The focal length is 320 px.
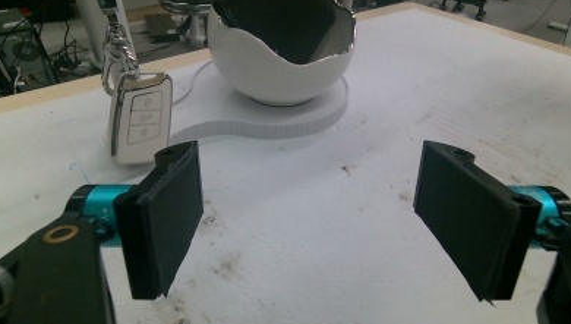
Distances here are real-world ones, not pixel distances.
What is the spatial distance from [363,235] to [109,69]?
217 mm

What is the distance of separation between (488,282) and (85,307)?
0.083m

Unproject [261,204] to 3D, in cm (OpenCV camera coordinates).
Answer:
(-1.8, 3.1, 23.1)

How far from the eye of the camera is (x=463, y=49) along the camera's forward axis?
0.498 meters

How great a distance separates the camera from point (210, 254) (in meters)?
0.198

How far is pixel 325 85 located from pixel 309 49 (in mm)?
50

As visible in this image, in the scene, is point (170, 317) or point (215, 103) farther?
point (215, 103)

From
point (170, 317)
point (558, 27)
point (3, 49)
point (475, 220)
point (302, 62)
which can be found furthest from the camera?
point (558, 27)

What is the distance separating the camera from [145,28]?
2122mm

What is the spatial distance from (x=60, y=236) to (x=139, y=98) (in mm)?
189

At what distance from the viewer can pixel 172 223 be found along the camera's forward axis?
0.266ft

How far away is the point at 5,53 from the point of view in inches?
47.48

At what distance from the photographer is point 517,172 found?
279 mm

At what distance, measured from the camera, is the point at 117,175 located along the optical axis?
0.799 feet

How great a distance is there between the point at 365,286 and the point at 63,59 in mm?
1986

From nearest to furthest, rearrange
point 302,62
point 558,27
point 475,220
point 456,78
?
point 475,220 < point 302,62 < point 456,78 < point 558,27

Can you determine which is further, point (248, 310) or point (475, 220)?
point (248, 310)

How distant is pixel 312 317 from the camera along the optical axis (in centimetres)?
17.4

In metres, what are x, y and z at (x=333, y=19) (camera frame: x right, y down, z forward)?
(0.047, -0.142, 0.315)

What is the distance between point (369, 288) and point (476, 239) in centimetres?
12.3

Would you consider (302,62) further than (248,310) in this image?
Yes

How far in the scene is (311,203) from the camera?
0.236m

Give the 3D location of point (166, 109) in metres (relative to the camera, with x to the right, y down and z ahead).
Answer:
(-0.092, -0.041, 0.243)
